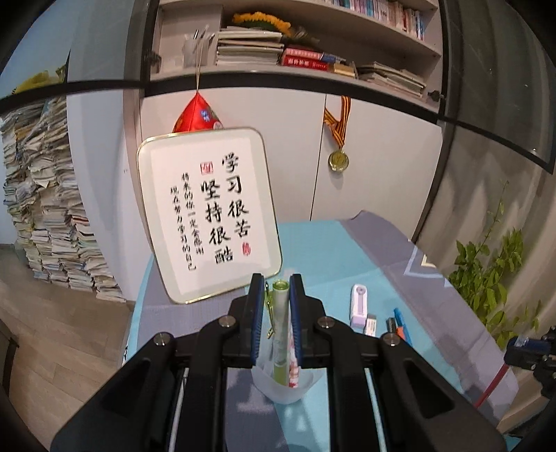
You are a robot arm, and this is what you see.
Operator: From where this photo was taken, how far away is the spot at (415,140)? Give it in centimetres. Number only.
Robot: 61.3
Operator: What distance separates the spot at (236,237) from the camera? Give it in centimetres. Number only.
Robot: 31.0
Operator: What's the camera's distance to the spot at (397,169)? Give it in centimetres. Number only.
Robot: 66.7
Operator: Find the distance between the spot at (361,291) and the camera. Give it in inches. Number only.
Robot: 12.2
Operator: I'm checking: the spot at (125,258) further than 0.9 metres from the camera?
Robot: no
